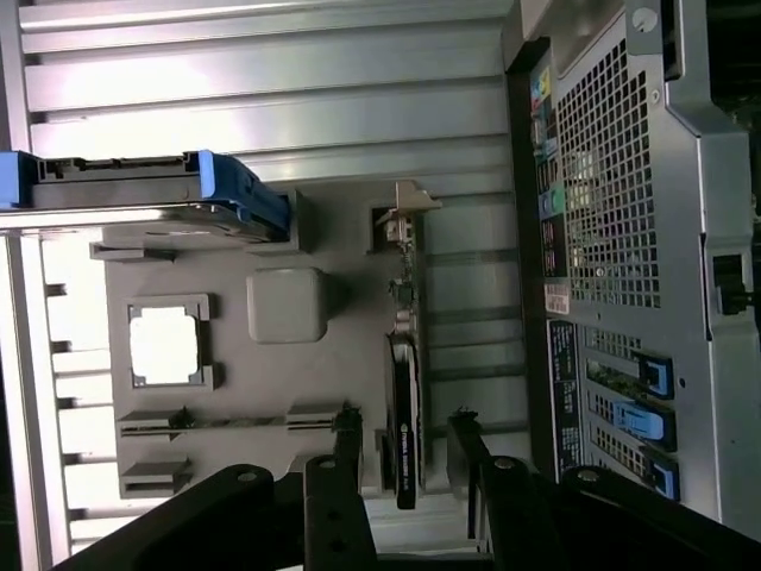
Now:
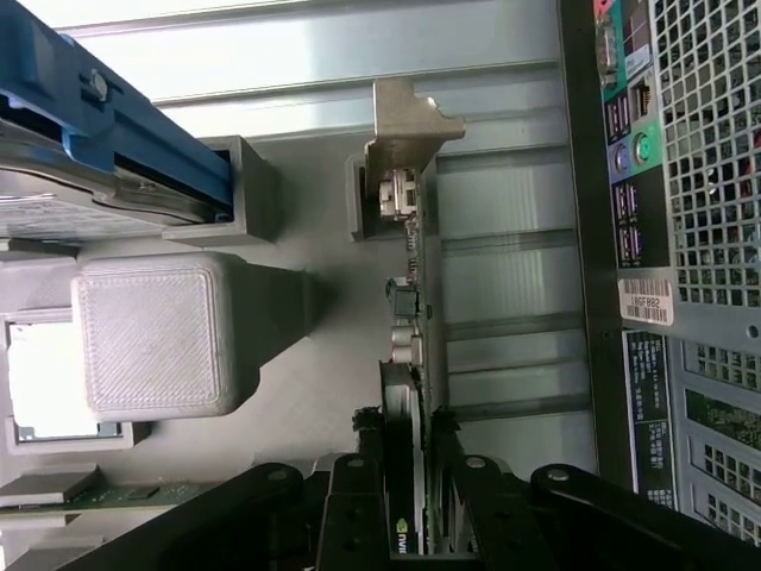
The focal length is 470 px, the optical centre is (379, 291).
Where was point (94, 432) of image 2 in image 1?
[186, 381]
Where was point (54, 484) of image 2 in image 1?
[158, 415]
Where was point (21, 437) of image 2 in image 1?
[136, 383]
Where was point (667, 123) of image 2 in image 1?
[566, 187]
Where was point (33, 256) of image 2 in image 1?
[148, 260]
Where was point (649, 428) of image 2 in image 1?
[564, 386]
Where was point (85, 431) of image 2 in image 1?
[179, 380]
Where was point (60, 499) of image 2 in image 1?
[166, 423]
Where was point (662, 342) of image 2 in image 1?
[574, 327]
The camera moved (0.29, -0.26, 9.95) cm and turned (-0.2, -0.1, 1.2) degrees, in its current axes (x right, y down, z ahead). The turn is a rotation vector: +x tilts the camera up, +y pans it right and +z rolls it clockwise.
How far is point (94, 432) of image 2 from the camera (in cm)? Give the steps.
In image 1: (186, 381)
Lens distortion: small
Corrected for the turn = (186, 381) rotated by (0.2, 0.1, -1.2) degrees = (189, 383)
Parallax in x = 189 - 94 = 95 px
Pixels from centre = 189 - 379 = -190 px
Depth = (focal length · move right - pixels from centre · move ahead) / parallax = (470 · 0.29 - (-190) · 9.95) / 95 = (136.3 - (-1890.5)) / 95 = 2026.8 / 95 = 21.3 cm
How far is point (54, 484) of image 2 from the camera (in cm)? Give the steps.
In image 1: (158, 415)
Lens distortion: small
Corrected for the turn = (158, 415) rotated by (0.2, 0.1, -1.2) degrees = (162, 418)
Parallax in x = 162 - 54 = 108 px
Pixels from centre = 162 - 379 = -217 px
Depth = (focal length · move right - pixels from centre · move ahead) / parallax = (470 · 0.29 - (-217) · 9.95) / 108 = (136.3 - (-2159.15)) / 108 = 2295.45 / 108 = 21.3 cm
